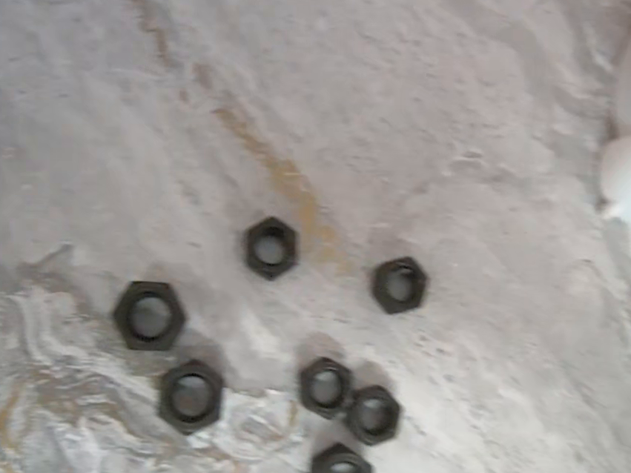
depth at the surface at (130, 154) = 174 millimetres
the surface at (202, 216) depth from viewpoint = 175 millimetres
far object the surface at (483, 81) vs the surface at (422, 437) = The surface at (483, 81)
